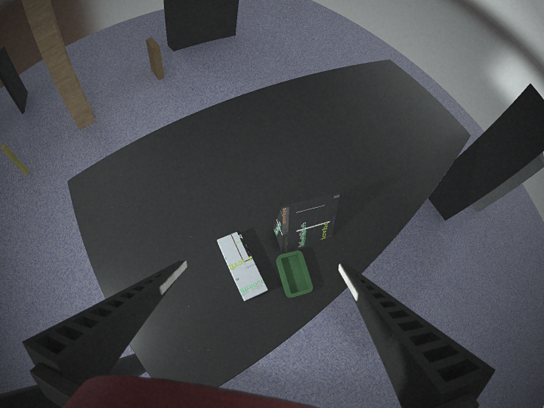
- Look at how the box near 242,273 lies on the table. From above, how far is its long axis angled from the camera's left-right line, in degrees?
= 63
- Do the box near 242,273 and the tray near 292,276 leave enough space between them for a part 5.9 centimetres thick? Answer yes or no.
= No
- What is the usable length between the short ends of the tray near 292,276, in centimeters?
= 7.6
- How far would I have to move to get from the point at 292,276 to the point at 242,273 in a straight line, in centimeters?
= 10.3
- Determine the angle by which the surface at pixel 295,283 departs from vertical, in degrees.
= 90
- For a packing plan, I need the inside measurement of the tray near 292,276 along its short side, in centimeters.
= 4.1
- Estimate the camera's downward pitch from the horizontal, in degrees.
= 62
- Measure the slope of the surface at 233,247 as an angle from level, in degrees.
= 0
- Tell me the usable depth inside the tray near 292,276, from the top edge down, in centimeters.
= 1.0
